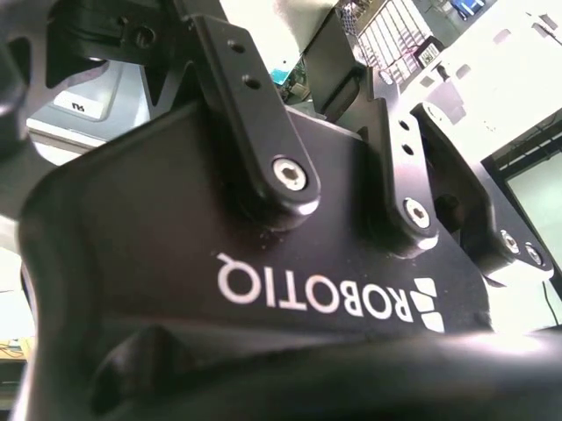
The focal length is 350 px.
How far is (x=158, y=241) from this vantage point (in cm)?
6.3

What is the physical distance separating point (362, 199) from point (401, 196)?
1.0 cm

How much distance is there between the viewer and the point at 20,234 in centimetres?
6.1

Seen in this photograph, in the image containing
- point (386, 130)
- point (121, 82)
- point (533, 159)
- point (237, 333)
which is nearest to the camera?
point (237, 333)

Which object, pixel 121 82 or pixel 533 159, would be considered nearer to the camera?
pixel 121 82

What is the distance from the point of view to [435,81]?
8.65 inches

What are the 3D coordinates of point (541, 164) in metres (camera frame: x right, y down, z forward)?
(1.271, -0.217, 1.663)

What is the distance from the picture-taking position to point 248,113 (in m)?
0.08

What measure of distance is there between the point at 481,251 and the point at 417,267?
1.33 inches

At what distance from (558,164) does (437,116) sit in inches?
77.26

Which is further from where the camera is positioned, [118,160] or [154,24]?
[154,24]

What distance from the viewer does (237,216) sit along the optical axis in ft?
0.24

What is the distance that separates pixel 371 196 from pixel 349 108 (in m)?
0.05

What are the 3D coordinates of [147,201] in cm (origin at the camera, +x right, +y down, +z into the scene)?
(-2.5, -0.2, 6.6)

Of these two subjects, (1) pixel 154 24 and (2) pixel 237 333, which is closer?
(2) pixel 237 333

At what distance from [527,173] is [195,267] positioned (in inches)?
81.66

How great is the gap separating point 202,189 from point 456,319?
6.9 centimetres

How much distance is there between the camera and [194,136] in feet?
0.26

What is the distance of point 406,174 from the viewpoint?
0.10 meters

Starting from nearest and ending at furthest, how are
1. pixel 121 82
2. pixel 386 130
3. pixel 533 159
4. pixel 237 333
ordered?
1. pixel 237 333
2. pixel 386 130
3. pixel 121 82
4. pixel 533 159

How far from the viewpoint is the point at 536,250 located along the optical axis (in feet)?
0.38

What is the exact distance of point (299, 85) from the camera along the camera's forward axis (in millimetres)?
327

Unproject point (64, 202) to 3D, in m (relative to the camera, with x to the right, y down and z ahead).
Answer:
(-0.037, -0.001, 0.060)
